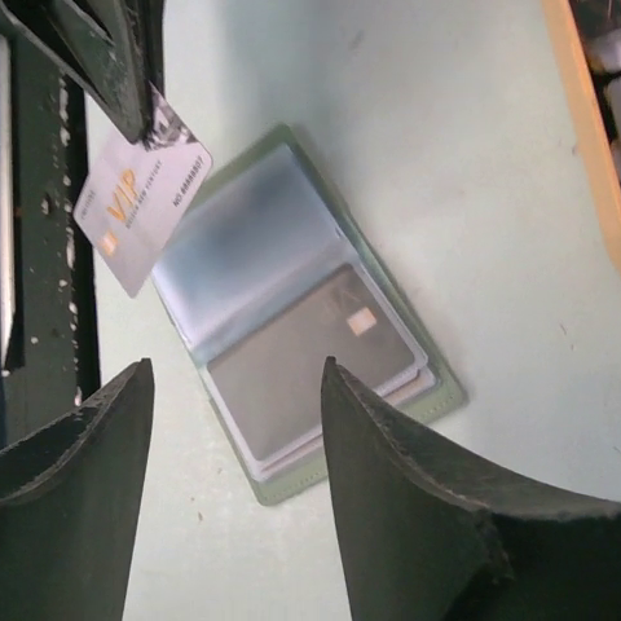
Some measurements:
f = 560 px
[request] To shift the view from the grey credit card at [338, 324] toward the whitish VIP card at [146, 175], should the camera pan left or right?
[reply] left
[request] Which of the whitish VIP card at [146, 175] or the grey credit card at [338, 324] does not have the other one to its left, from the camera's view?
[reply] the whitish VIP card
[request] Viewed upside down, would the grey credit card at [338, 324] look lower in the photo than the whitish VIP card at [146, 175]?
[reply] no
